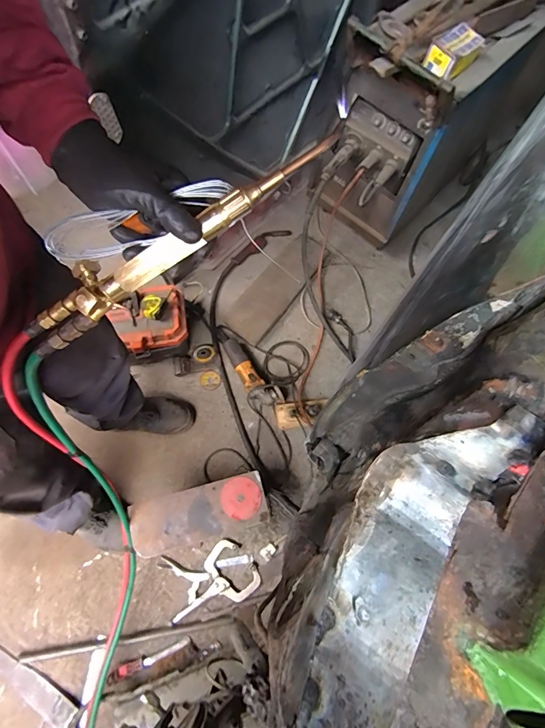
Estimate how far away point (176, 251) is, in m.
0.368
